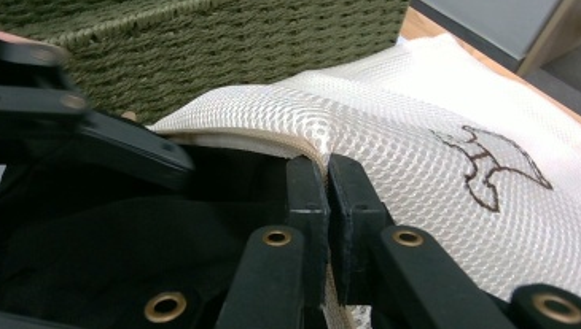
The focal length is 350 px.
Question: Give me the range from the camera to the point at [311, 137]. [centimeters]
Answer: It's about 12.0 centimeters away.

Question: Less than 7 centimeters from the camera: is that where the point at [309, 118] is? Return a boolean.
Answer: False

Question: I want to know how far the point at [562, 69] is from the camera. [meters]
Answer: The depth is 1.337 meters.

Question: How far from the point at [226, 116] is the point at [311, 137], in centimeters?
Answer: I'd say 4.6 centimeters.

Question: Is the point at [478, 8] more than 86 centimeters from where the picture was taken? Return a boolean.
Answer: True

